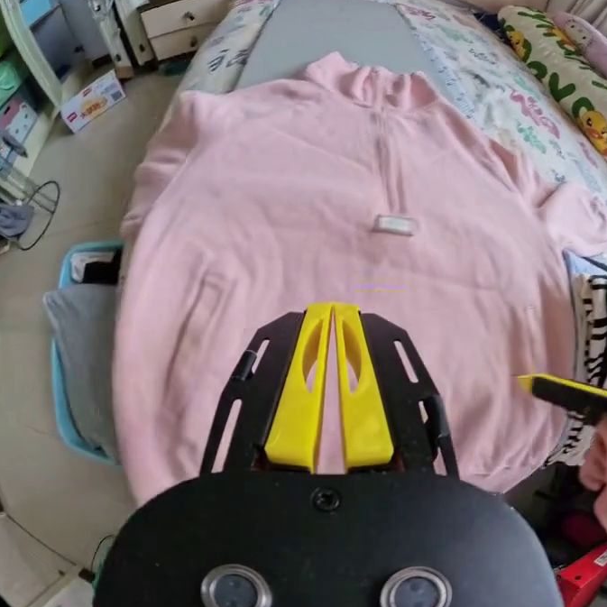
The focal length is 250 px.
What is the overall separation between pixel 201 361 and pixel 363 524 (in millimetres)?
270

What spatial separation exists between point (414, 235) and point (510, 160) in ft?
1.148

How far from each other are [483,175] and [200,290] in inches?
19.97

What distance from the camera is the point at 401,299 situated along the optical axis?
0.307m

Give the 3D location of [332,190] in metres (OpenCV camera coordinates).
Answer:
(0.037, -0.154, 0.325)

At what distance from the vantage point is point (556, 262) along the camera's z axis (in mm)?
299

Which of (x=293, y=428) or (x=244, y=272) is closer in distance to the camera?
(x=293, y=428)

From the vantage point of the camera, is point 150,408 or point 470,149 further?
point 470,149

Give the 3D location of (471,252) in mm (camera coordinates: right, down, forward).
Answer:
(241, -74, 312)

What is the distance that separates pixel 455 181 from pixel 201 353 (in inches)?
17.85

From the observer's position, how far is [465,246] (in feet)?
1.026

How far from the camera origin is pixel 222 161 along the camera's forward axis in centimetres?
33.6

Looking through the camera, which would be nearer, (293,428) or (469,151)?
(293,428)

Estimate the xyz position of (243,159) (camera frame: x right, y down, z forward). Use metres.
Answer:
(-0.093, -0.212, 0.338)

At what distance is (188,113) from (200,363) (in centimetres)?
39.9

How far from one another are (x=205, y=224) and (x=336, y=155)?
0.220 metres

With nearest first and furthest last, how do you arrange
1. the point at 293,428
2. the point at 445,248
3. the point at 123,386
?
1. the point at 293,428
2. the point at 123,386
3. the point at 445,248

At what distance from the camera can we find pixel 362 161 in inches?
13.64

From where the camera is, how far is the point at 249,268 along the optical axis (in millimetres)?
307

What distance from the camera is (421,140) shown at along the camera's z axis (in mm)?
365

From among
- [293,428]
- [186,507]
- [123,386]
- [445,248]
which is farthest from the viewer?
[445,248]

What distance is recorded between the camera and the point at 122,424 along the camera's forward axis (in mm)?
237

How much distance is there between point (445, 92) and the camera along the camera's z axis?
42.5 centimetres
